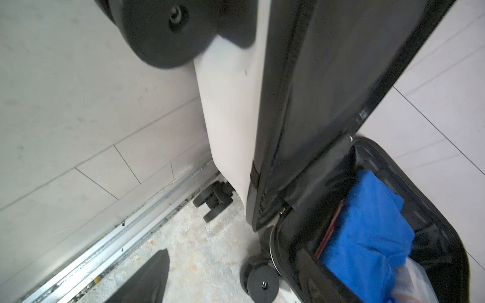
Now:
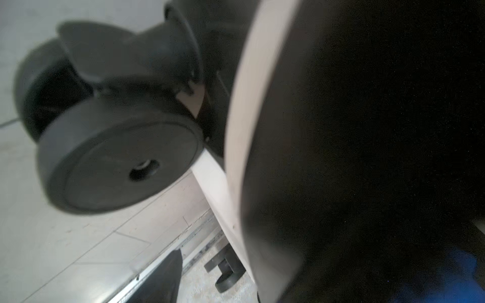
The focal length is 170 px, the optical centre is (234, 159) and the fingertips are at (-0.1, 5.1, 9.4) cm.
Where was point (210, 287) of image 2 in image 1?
[197, 226]
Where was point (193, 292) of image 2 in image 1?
[180, 230]
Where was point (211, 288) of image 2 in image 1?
[198, 226]
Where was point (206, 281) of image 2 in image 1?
[193, 221]
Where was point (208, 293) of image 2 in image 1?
[195, 230]
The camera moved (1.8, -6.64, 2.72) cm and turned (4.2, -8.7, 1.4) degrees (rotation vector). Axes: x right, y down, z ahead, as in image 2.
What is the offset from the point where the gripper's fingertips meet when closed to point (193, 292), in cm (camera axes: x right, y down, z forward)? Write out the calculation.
In image 1: (180, 230)
Lens distortion: small, but non-square pixels can throw off triangulation
Estimated depth ≈ 29.2 cm
Right of the camera ≈ -7.1 cm
Down from the camera ≈ 21.2 cm
Offset = (right, down, depth) − fingertips = (-7.1, 21.2, 29.2) − (-0.1, 5.1, 9.4) = (-7.0, 16.1, 19.8) cm
If I closed now, would that point be between the fingertips? no
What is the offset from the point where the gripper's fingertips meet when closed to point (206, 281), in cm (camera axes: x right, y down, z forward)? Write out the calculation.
In image 1: (193, 221)
Lens distortion: small
Without the rotation = (193, 221) rotated by (-4.2, 8.7, -1.4) degrees = (220, 235)
Parallax in y = 235 − 281 = -46 px
Pixels from centre = 235 − 159 = 76 px
Depth = (focal length × move down − pixels from centre × move ahead) / parallax = (170 × (-6.64) − 76 × 2.72) / (-46) = (-1128.8 − 206.72) / (-46) = -1335.52 / (-46) = 29.0 cm
Right of the camera ≈ -4.8 cm
Down from the camera ≈ 19.4 cm
Offset = (right, down, depth) − fingertips = (-4.8, 19.4, 29.0) − (-0.1, 5.1, 9.4) = (-4.7, 14.3, 19.6) cm
If I closed now, would that point be between the fingertips? no
